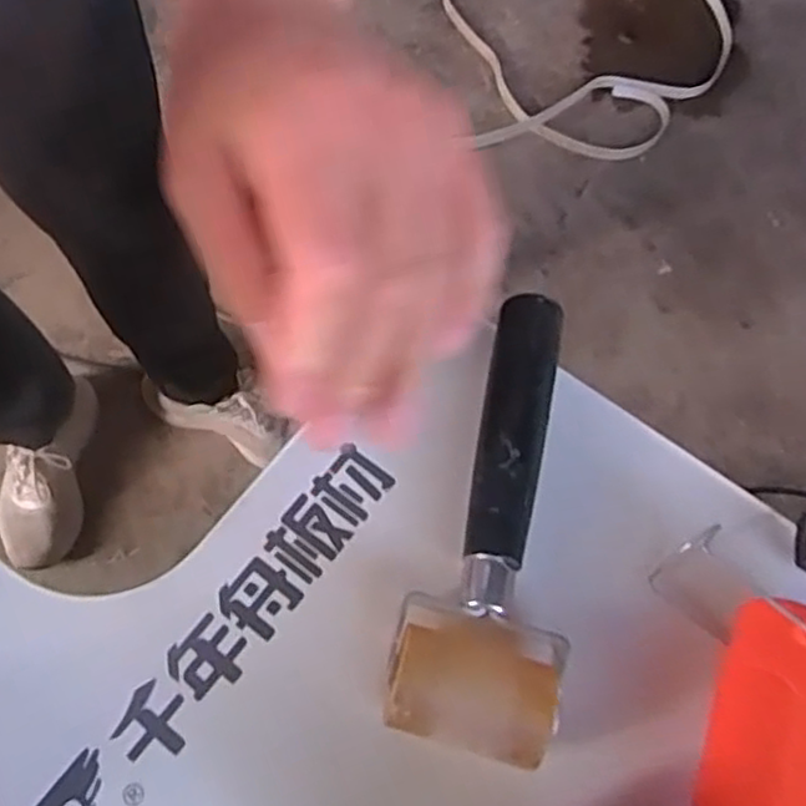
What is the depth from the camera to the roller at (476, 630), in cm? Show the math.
Opposite edges: (535, 294), (464, 750)
True span across the line of sight ≈ 16.9 cm
Span in the image = √((535 - 464)² + (750 - 294)²) = 461 px
Focal length ≈ 830 px
Depth = focal length × true span / span in the image = 830 × 16.9 / 461 = 30.4 cm
